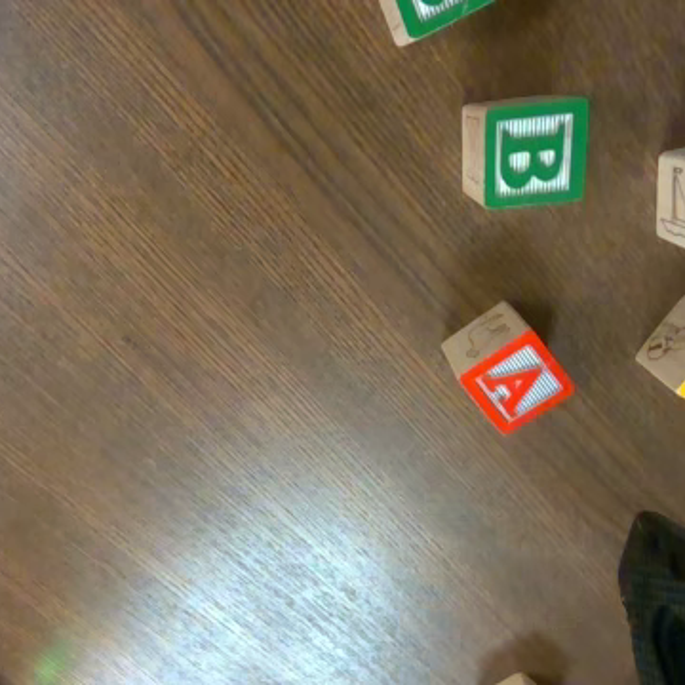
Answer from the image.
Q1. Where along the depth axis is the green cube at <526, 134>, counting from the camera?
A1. 183 millimetres, roughly.

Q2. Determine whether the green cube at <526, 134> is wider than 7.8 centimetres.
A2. no

